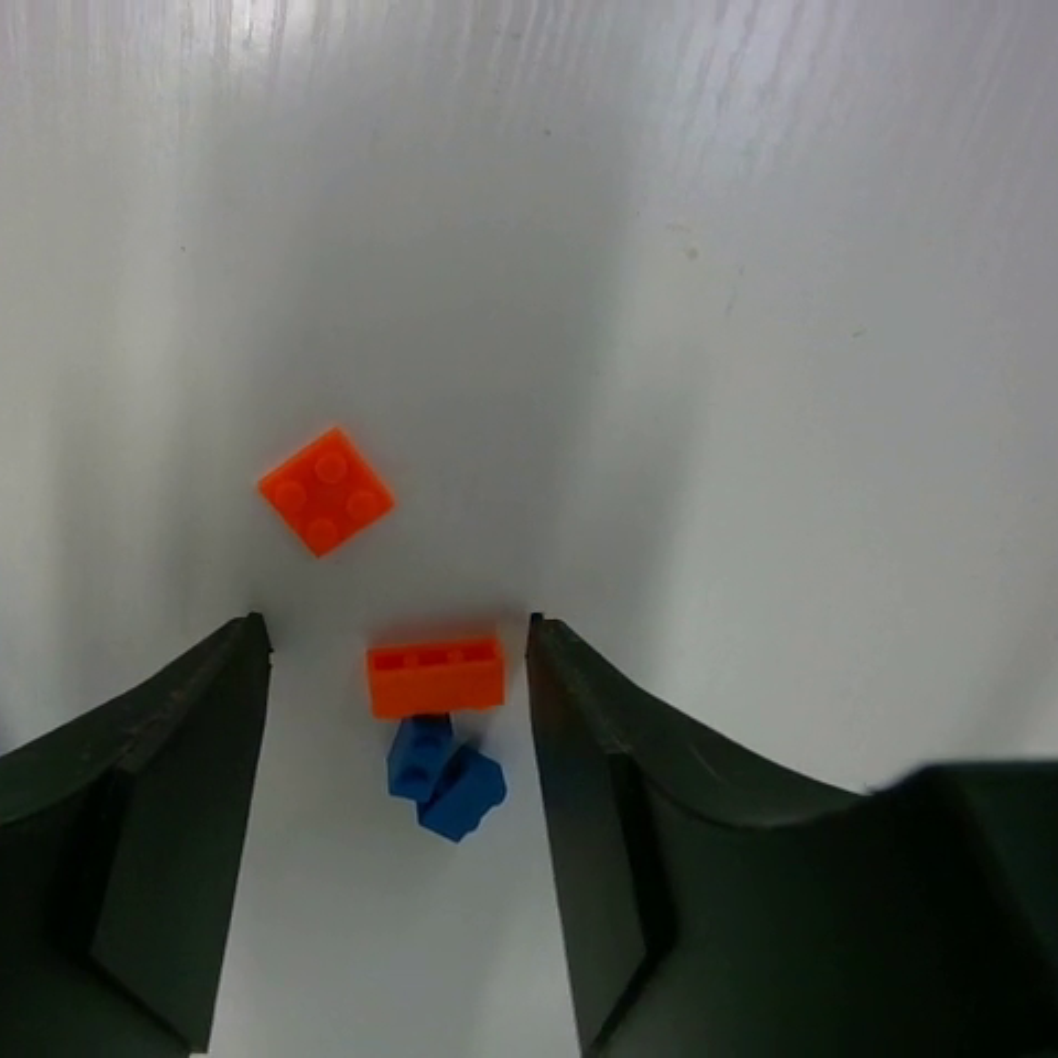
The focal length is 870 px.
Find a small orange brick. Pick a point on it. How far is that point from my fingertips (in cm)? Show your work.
Where the fingertips would meet: pixel (394, 637), depth ≈ 14.9 cm
Small orange brick: pixel (325, 490), depth ≈ 13.8 cm
Ahead = object depth − fingertip depth = 13.8 − 14.9 = -1.1 cm
Right of the fingertips ≈ -1.1 cm
Down from the fingertips ≈ -2.5 cm
Distance = √(ahead² + right² + down²) = √((-1.1)² + (-1.1)² + (-2.5)²) = 2.9 cm
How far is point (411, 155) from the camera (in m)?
0.120
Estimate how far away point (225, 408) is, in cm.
13.3
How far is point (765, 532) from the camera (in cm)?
15.2
